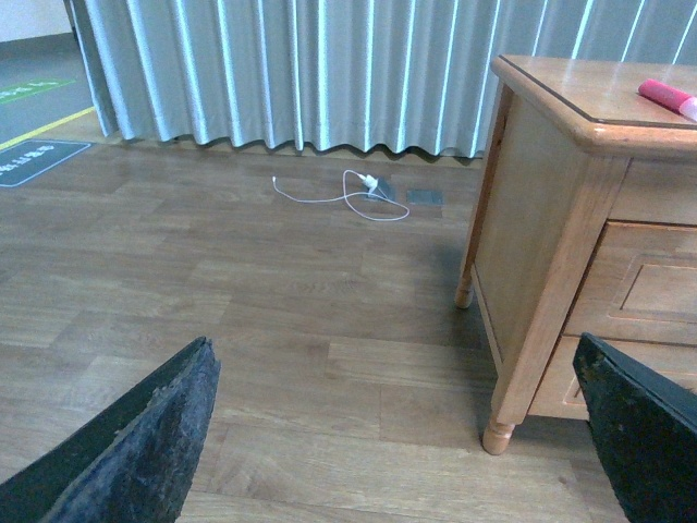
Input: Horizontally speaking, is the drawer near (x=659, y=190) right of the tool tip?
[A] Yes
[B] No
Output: [A] Yes
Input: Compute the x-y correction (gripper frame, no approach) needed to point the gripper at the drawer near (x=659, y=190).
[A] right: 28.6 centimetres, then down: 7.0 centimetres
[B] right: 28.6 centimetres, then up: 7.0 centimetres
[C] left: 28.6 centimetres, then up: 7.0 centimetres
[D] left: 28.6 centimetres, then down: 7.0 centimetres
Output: [A] right: 28.6 centimetres, then down: 7.0 centimetres
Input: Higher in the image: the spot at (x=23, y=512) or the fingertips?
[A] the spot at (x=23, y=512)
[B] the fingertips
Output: [B] the fingertips
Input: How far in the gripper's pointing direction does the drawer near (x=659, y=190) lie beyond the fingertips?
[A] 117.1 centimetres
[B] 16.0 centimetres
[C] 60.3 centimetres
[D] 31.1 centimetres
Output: [D] 31.1 centimetres
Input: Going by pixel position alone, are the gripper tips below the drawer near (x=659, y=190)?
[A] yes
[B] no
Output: [A] yes
